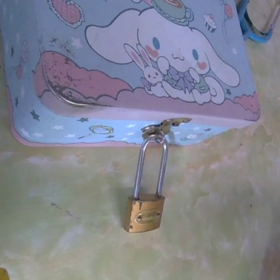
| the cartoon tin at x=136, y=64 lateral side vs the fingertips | Left |
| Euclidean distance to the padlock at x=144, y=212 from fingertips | 0.12 meters |
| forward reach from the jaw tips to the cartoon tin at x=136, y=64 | 0.10 meters |
